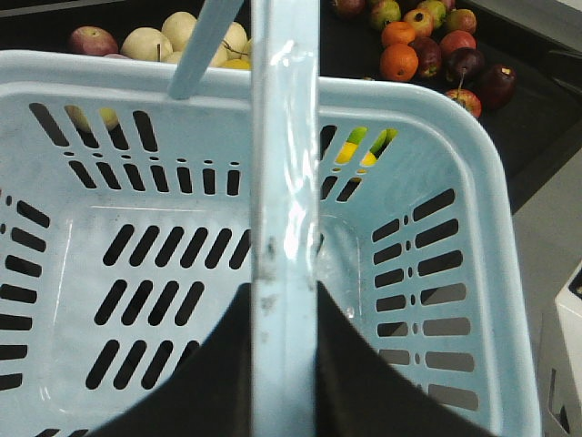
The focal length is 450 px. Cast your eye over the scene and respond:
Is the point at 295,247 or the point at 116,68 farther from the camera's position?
the point at 116,68

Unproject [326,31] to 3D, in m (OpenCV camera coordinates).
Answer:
(0.092, -0.327, 0.877)

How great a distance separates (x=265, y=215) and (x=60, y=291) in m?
0.268

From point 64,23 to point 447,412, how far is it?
87.2 centimetres

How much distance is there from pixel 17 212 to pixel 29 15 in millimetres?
601

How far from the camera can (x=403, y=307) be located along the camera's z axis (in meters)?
0.280

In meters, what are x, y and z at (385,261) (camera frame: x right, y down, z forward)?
(0.072, 0.042, 0.307)

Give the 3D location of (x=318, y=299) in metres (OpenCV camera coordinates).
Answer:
(0.009, 0.022, 0.099)

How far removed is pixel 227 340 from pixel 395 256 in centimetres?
22.8

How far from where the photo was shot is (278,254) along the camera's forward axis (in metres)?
0.092

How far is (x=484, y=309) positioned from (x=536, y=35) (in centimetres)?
114.1

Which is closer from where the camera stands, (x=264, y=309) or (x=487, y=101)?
(x=264, y=309)

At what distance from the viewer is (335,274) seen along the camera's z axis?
0.343m

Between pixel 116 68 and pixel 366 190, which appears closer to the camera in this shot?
pixel 116 68

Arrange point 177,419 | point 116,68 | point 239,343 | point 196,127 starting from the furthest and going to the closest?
point 196,127
point 116,68
point 239,343
point 177,419

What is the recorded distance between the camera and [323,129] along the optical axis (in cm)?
26.3

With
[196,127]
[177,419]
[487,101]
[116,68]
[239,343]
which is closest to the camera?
[177,419]

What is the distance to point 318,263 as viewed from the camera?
0.350 m

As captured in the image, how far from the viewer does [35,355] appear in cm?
28.9

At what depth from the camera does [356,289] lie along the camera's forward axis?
0.335 metres

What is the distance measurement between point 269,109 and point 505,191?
0.157m

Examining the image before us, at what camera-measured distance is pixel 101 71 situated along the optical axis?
0.207 m

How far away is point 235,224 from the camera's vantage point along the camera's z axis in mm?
343
